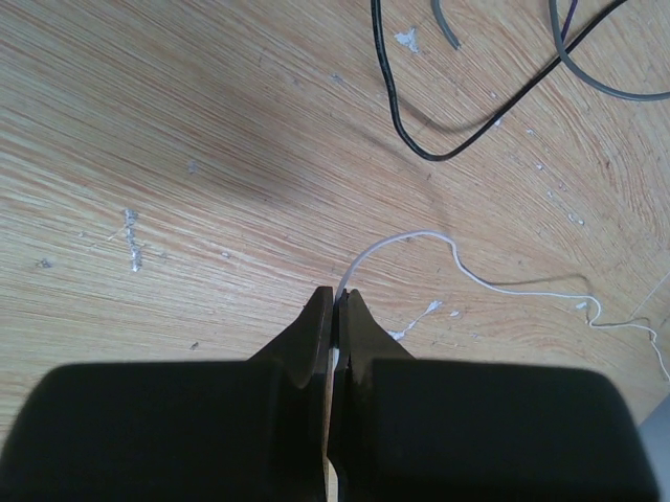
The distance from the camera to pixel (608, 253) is 12.8 inches.
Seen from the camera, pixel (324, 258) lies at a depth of 7.6 inches.
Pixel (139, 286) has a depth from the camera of 6.2 inches.
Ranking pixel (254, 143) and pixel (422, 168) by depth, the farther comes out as pixel (422, 168).
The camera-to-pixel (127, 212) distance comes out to 5.6 inches.
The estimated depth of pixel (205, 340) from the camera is 7.3 inches.
